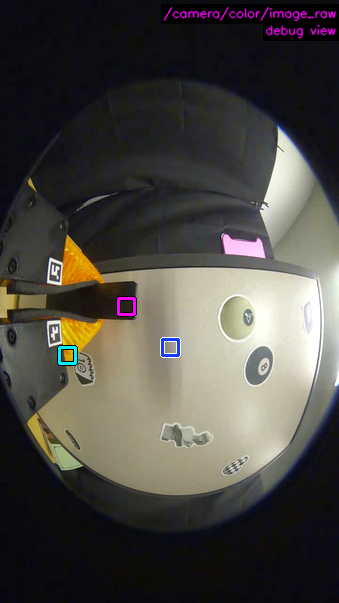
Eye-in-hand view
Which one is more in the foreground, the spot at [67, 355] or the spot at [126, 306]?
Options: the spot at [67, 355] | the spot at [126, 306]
the spot at [67, 355]
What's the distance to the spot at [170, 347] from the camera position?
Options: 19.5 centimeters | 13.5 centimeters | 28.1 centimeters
13.5 centimeters
